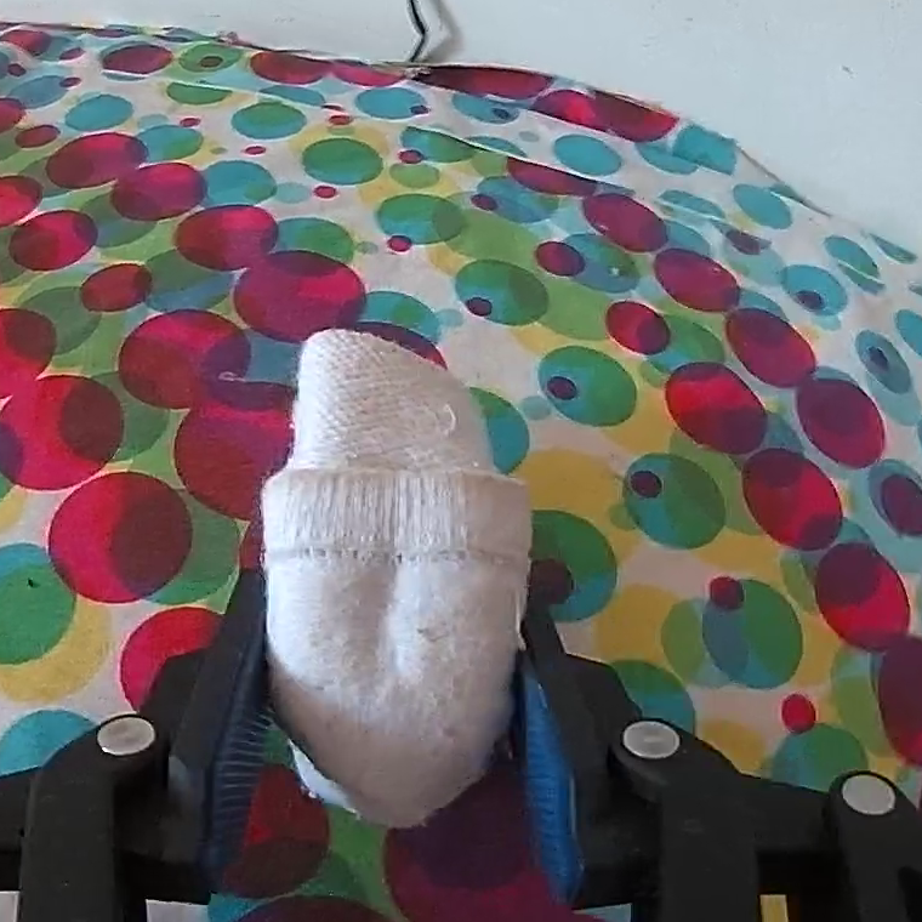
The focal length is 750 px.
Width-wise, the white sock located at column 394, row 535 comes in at 0.036m.
